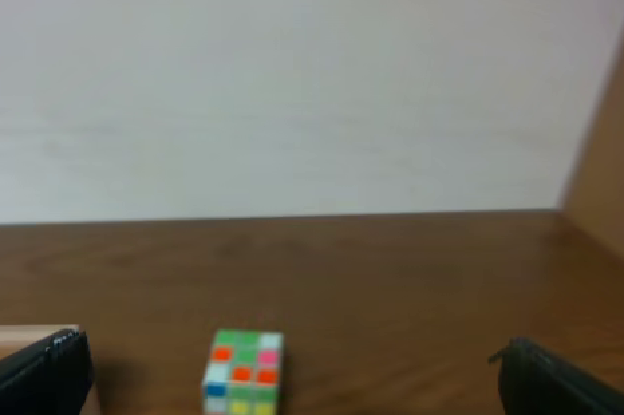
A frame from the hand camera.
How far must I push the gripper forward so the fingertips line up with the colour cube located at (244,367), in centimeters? 18.2 centimeters.
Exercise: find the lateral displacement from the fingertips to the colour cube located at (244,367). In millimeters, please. Left by 36 millimeters.
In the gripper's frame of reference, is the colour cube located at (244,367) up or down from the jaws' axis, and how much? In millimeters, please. Down by 179 millimeters.
